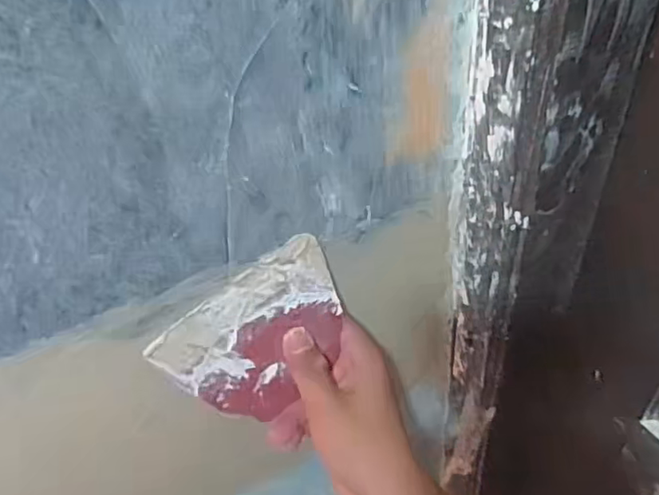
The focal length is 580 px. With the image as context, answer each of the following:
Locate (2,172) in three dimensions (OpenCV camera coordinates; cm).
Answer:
(-14.0, -3.2, 24.9)

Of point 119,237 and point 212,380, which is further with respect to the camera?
point 212,380

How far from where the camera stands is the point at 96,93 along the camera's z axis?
24.9 cm

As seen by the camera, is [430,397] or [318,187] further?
[430,397]

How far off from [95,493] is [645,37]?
0.594 metres

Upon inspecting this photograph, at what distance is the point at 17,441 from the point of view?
1.716ft

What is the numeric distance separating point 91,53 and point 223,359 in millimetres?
205

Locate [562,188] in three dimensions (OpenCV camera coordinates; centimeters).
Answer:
(15.4, -3.9, 38.4)

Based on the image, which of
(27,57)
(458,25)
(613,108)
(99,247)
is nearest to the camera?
(27,57)

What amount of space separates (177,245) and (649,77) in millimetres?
296

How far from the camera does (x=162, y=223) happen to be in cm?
30.7

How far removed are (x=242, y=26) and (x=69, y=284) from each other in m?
0.156

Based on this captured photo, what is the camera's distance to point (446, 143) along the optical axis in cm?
37.7

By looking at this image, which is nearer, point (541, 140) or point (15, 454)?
point (541, 140)

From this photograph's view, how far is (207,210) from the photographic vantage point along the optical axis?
315 mm

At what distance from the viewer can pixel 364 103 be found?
0.325m

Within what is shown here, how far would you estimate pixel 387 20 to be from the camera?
30.0 centimetres

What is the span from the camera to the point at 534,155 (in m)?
0.350

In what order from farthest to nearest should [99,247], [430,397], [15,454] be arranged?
[430,397] > [15,454] > [99,247]

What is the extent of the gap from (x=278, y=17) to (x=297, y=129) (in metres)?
0.061

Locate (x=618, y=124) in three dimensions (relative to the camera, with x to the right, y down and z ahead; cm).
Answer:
(18.6, -7.9, 37.3)

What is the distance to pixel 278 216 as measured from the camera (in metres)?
0.345

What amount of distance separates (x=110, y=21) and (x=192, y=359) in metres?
0.206
